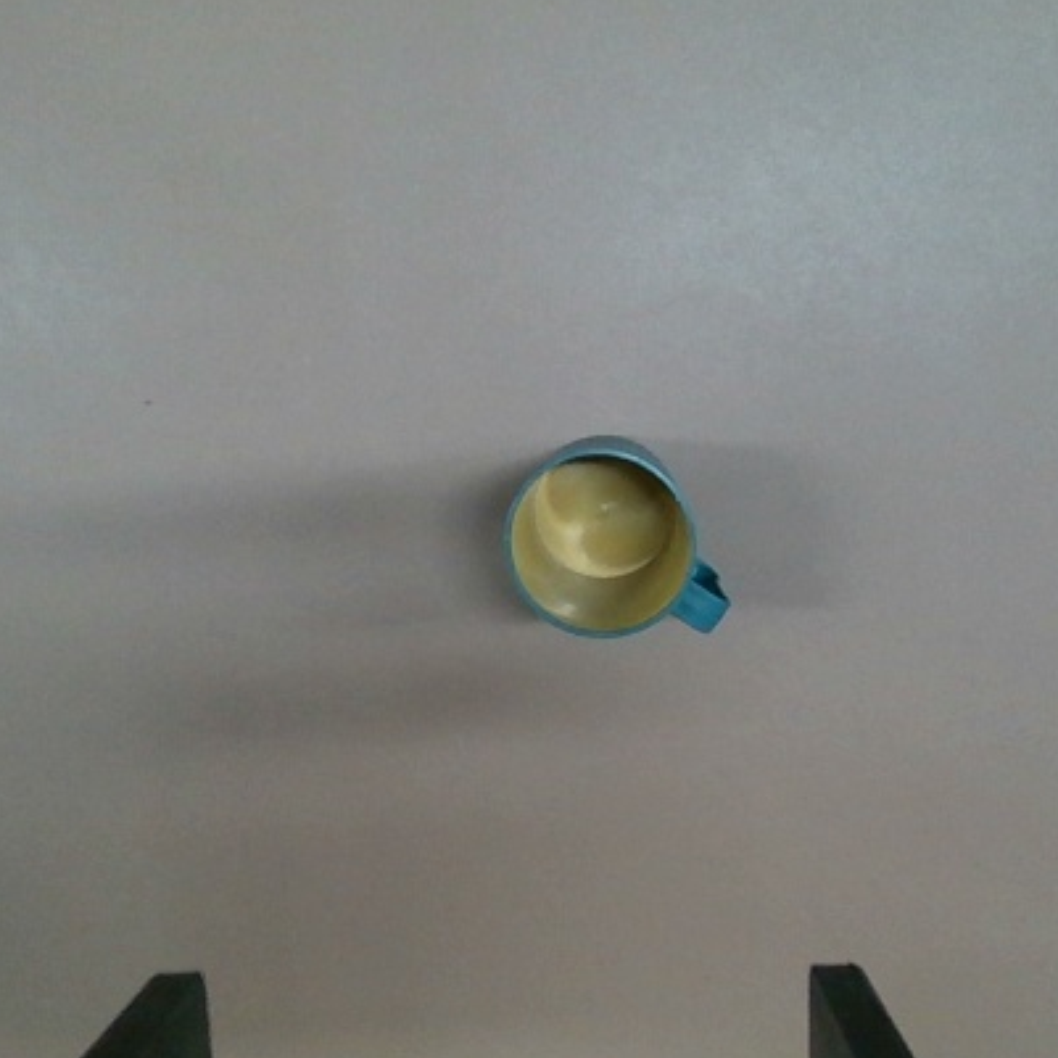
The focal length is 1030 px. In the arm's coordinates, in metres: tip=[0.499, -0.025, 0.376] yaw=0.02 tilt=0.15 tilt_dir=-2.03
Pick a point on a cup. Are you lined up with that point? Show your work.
Cup: at (597, 539)
Where the gripper would land: (604, 545)
Offset right in the picture ≈ -0.003 m
Offset up in the picture ≈ 0.003 m
Picture right, in the arm's axes = (cos(yaw), sin(yaw)) = (cos(0.02), sin(0.02)) = (1.000, 0.020)
Picture up, in the arm's axes = (-sin(yaw), cos(yaw)) = (-0.020, 1.000)
Move = offset right × picture right + offset up × picture up = -0.003 × (1.000, 0.020) + 0.003 × (-0.020, 1.000) = (-0.003, 0.003) m
Goal = tip + move = (0.499, -0.025) + (-0.003, 0.003) = (0.496, -0.022) m
Length of the move = √((-0.003)² + 0.003²) = 0.004 m
Lined up (within 0.02 m)? 0.004 < 0.02, so yes
